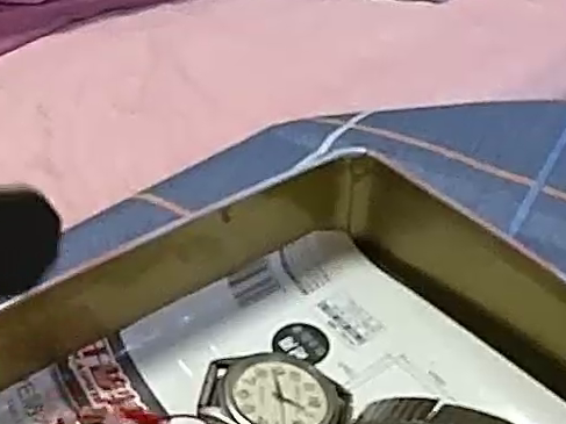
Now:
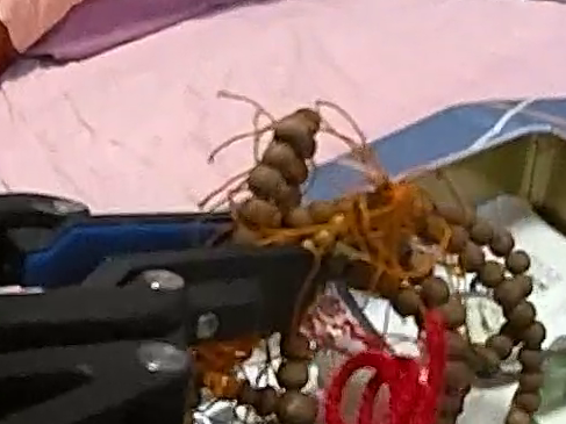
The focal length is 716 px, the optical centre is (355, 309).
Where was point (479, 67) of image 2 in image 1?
[343, 73]
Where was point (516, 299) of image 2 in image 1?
moved
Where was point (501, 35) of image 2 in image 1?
[368, 39]
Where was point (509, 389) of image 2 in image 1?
out of view
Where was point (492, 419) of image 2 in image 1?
out of view
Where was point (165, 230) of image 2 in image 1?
moved
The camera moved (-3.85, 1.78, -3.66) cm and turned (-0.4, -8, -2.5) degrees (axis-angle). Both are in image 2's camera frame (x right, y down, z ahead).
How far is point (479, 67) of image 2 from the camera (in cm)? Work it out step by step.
In image 1: (343, 73)
Lens distortion: too large to triangulate
Depth by eye: about 71.8 cm
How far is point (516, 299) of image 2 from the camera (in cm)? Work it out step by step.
In image 1: it moved, so can't triangulate
Depth by eye: about 18.3 cm
